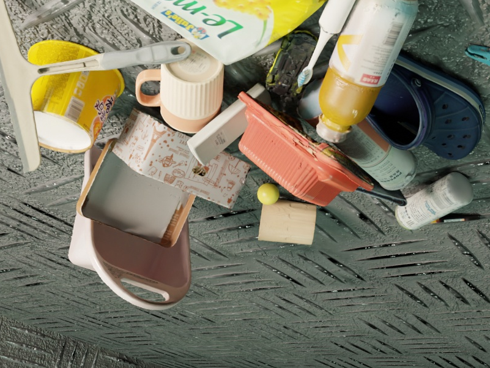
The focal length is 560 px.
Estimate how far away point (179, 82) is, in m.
0.703
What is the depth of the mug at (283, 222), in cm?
110.3
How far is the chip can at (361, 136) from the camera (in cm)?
81.1
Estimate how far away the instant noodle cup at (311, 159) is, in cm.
74.6
